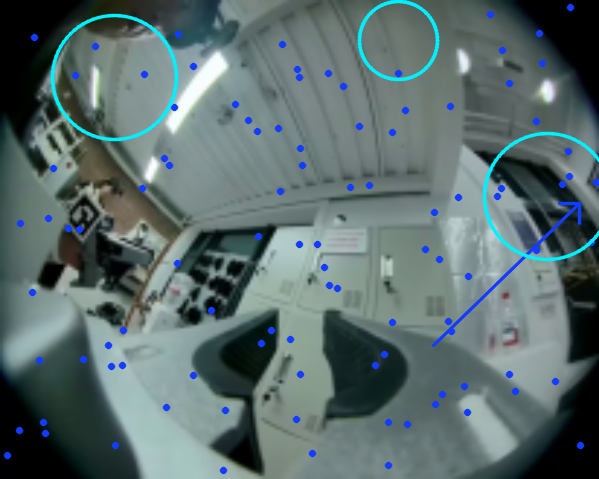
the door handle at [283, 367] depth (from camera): 0.40 m
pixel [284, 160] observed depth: 1.62 m
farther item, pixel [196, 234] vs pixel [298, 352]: pixel [196, 234]
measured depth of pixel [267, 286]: 0.67 m
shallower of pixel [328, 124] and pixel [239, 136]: pixel [328, 124]
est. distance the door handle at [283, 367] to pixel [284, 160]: 1.90 m
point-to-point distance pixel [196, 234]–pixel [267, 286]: 4.21 m
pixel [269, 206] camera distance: 2.06 m
